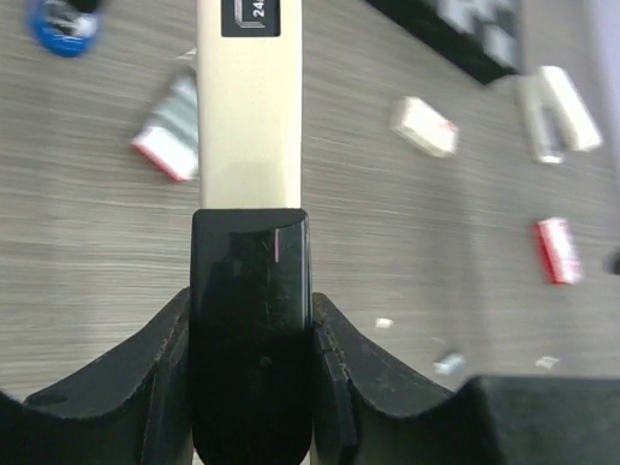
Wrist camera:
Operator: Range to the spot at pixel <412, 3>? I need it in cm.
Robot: about 47.4 cm
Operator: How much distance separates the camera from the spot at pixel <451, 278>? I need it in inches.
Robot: about 18.5 in
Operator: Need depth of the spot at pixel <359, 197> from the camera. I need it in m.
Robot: about 0.419 m
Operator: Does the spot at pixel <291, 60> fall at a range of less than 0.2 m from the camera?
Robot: yes
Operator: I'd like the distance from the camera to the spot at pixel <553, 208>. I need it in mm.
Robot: about 617 mm
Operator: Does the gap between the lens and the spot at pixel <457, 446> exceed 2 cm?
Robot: yes
